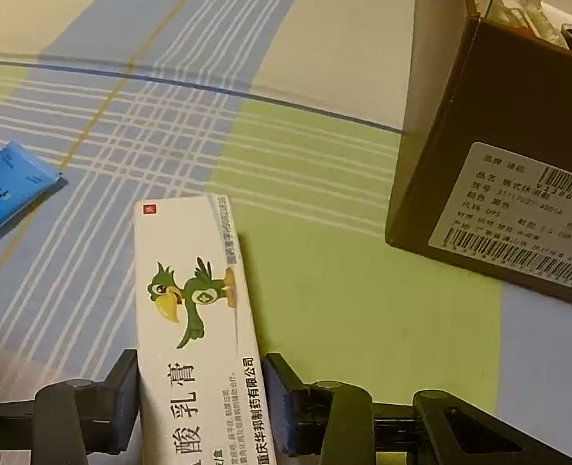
[request] I need the actual distance from the point at column 245, row 47 to the point at column 313, row 240, not the on-screen one. Use millimetres. Just the number.
[reply] 150
[request] how far away is the point at column 98, row 140 from the camera in this shot
Use millimetres. Just the number.
[reply] 239
[request] Tell me how far into the scene the point at column 284, row 316 sits, measured from the camera. Use millimetres. Just the number.
[reply] 194
[request] What depth does the camera see the point at column 245, row 47 at in millimetres? Just the number.
[reply] 293
[request] Does the point at column 313, row 240 lie beyond 170 millimetres of the camera?
[reply] Yes.
[request] How far off is the point at column 509, row 390 from whoever took this picture in millimetres? Just the number.
[reply] 183
[request] Is the point at column 79, row 320 nearer to the point the photo was taken from than the point at column 263, row 109?
[reply] Yes.
